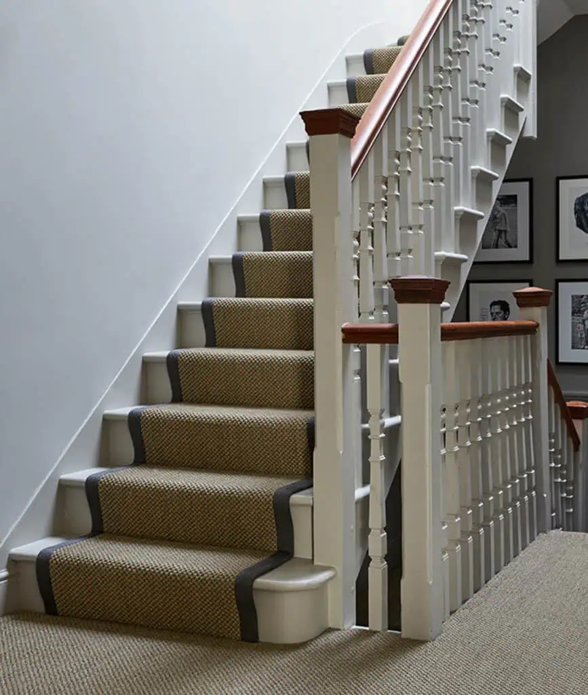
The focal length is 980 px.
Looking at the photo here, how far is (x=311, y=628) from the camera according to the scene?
8.63 ft

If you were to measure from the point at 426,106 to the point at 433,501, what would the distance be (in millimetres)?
1566

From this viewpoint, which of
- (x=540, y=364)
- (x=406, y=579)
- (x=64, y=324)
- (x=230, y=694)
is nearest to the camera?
(x=230, y=694)

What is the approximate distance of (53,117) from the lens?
3.13 meters

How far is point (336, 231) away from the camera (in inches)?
108

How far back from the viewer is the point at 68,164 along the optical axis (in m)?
3.20

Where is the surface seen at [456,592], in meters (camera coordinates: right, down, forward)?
(0.48, 0.72, 2.90)

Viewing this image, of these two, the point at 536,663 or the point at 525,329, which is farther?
the point at 525,329

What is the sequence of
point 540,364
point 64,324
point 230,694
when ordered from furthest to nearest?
point 540,364 > point 64,324 > point 230,694

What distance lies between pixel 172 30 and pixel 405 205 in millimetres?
1219

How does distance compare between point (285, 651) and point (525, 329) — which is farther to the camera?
point (525, 329)

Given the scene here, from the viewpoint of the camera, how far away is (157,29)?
3725 mm

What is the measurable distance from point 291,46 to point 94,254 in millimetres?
1877

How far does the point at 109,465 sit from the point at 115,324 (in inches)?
19.5

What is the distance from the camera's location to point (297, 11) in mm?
4754

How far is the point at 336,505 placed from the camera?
2.75 metres

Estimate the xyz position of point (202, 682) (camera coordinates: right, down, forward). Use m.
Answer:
(-0.22, 0.79, 2.33)

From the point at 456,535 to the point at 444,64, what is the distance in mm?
1824

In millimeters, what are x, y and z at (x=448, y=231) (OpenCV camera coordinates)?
(607, -454, 3852)

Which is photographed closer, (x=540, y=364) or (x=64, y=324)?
(x=64, y=324)

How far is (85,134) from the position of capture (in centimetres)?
329

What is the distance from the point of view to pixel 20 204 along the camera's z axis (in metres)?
2.98

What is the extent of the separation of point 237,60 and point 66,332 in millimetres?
1696
